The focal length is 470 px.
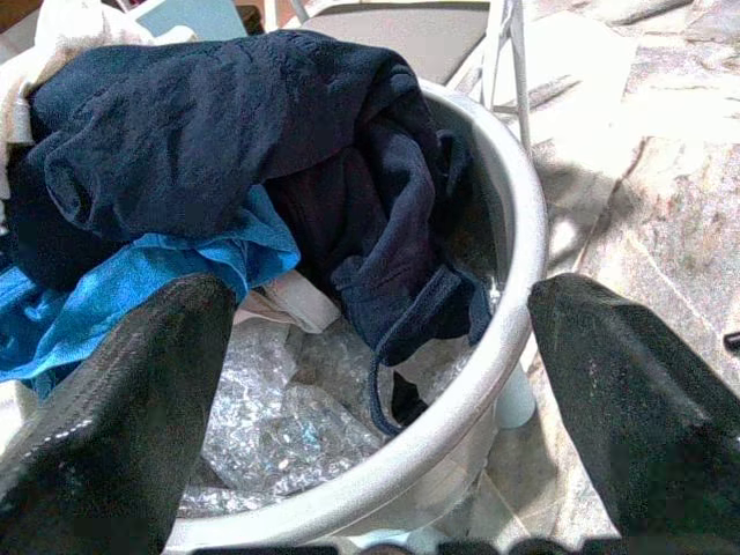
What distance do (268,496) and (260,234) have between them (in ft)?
0.363

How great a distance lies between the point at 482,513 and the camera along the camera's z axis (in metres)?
0.659

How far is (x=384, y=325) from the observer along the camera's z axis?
21.1 cm

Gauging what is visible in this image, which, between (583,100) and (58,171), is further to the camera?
(583,100)

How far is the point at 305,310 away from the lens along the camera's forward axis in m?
0.225

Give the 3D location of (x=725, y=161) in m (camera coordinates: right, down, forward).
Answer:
(0.666, -0.209, 0.874)

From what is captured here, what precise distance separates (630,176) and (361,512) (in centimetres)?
95.3

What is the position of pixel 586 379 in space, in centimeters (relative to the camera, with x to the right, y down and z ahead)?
(3.7, 1.8, 8.0)

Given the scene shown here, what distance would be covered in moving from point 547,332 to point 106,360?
79 mm

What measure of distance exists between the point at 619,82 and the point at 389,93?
3.435ft

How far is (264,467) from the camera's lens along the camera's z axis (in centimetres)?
19.8

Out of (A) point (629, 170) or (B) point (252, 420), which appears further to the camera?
(A) point (629, 170)

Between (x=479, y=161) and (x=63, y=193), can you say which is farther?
(x=479, y=161)

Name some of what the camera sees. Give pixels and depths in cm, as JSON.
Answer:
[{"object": "dark navy garment", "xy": [195, 139], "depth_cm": 16.4}]

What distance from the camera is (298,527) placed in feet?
0.479

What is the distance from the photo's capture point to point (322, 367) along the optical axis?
0.222 metres

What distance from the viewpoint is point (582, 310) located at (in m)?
0.080

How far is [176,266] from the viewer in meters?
0.186
